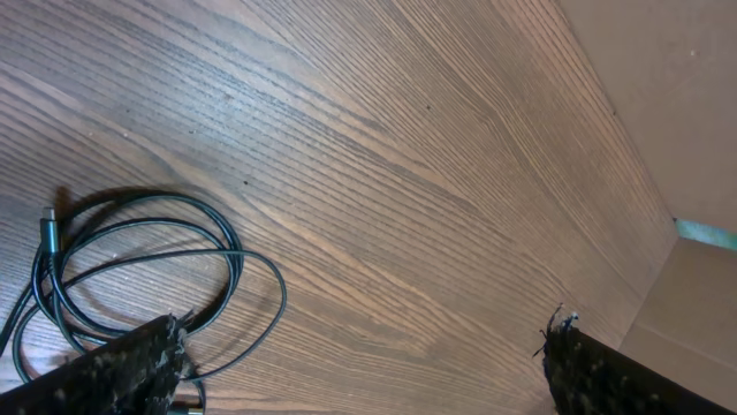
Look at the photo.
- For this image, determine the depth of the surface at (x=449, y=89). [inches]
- ~15.4 inches
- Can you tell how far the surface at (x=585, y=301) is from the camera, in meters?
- ~0.656 meters
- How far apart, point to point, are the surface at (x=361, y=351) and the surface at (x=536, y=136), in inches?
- ~13.5 inches
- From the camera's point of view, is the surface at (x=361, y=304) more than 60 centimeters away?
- no
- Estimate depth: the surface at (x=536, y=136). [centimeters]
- ~48.0 centimeters
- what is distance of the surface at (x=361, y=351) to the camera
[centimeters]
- ~41.6 centimeters
